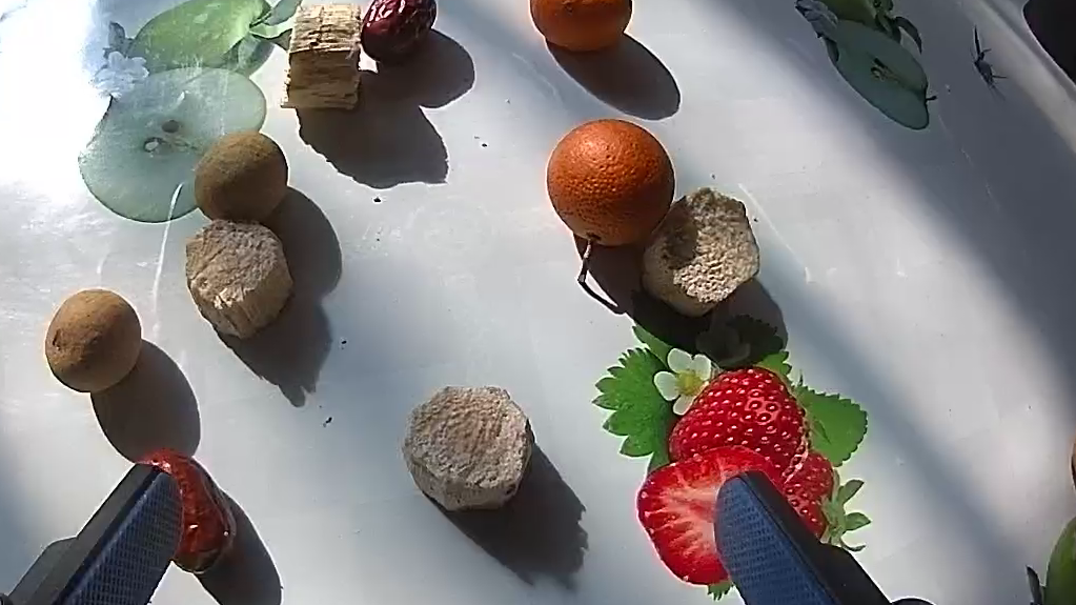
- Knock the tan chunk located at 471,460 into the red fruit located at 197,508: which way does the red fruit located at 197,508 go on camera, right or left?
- Left
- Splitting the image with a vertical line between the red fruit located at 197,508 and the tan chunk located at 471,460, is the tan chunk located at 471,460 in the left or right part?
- Right
